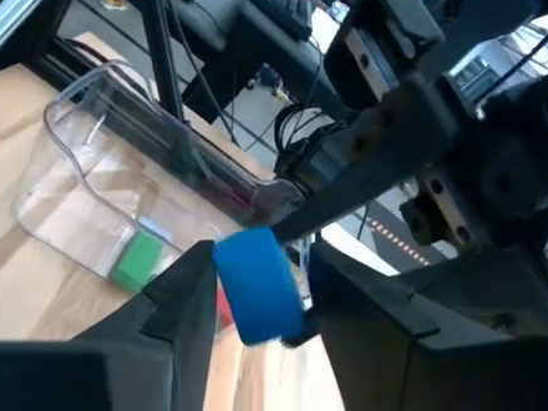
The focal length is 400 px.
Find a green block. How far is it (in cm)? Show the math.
Location: (131, 273)
Endpoints: (124, 286), (152, 236)
Span in pixels = sqrt((152 - 124)^2 + (286 - 236)^2) = 57 px
Physical span: about 5.4 cm
Depth = focal length * physical span / span in pixels = 400 * 5.4 / 57 = 37.9 cm
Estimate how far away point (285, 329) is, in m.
0.092
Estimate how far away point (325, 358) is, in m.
0.469
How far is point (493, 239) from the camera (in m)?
0.139
